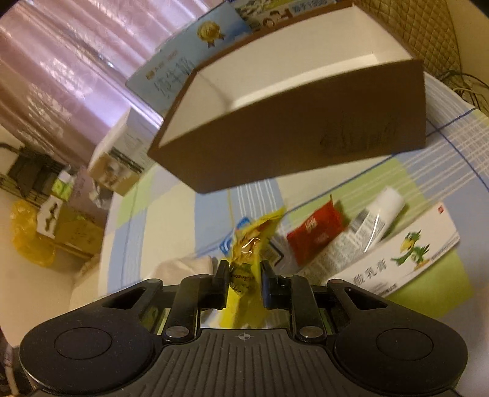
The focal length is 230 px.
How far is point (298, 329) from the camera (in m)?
0.059
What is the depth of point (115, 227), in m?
0.538
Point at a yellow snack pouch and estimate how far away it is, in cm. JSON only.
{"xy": [247, 284], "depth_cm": 12.8}
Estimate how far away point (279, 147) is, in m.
0.247
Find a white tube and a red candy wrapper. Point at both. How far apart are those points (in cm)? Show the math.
White tube: at (369, 226), depth ≈ 18.3 cm
Red candy wrapper: at (308, 240), depth ≈ 21.1 cm
Offset across the image ≈ 5.3 cm
Depth offset = 21.1 - 18.3 = 2.8 cm
Total distance = √(offset across the image² + depth offset²) = √(5.3² + 2.8²) = 6.0 cm
